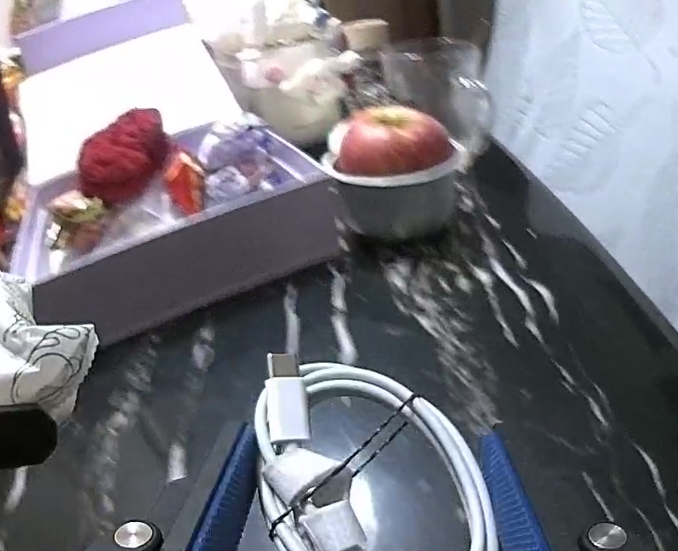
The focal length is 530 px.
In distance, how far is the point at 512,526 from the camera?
0.283 ft

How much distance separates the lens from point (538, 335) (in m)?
0.264

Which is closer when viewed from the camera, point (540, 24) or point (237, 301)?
point (237, 301)

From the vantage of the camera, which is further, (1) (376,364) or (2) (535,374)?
(1) (376,364)

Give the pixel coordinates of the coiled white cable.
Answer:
(383, 513)

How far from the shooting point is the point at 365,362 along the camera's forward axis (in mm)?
268

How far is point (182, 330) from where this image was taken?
0.313 metres

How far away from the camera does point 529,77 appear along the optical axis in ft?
1.885

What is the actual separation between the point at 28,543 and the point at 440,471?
0.194 m

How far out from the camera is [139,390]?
0.892 ft

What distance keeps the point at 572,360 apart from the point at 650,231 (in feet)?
0.737

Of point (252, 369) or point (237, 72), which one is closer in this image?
point (252, 369)

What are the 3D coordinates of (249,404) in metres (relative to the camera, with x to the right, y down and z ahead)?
(-0.045, 0.064, 0.253)

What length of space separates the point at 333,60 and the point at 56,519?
46.5 centimetres

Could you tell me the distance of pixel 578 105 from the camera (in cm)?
49.8

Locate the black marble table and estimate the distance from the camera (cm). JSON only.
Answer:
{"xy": [595, 307], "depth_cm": 27.5}

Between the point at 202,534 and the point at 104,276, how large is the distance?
25.2 cm

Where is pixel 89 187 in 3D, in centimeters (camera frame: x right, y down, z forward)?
(-20.3, -7.2, 38.9)

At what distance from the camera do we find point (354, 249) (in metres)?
0.362
